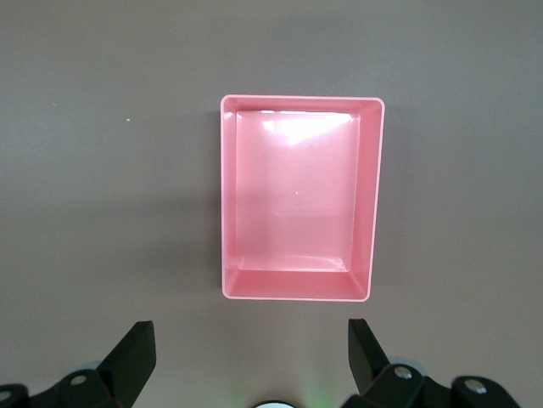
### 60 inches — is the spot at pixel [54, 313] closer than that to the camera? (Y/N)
Y

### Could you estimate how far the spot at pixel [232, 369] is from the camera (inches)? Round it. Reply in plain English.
The camera is 27 inches from the spot at pixel [232, 369].

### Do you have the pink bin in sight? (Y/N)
Y

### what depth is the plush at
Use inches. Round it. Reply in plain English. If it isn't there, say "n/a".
n/a

